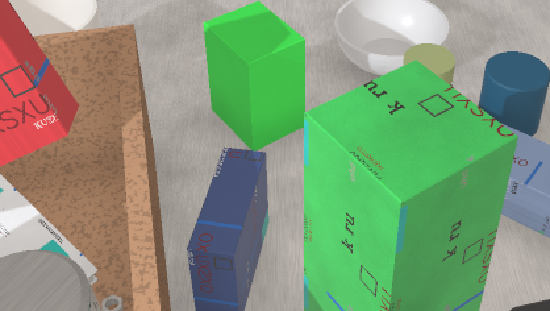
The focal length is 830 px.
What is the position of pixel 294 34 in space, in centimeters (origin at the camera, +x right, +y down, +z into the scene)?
(1.4, -9.1, 62.2)

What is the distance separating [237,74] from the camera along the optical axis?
623mm

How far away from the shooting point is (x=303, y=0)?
81.2 centimetres

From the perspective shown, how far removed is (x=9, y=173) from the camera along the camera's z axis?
2.111 ft

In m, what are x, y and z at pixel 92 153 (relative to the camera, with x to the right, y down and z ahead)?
(-0.139, -0.002, 0.645)

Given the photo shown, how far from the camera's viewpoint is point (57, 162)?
0.645m

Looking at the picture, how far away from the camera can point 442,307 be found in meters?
0.448

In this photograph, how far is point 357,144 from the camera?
1.258ft

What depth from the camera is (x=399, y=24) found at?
0.757m

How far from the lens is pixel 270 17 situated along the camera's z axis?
0.639 m
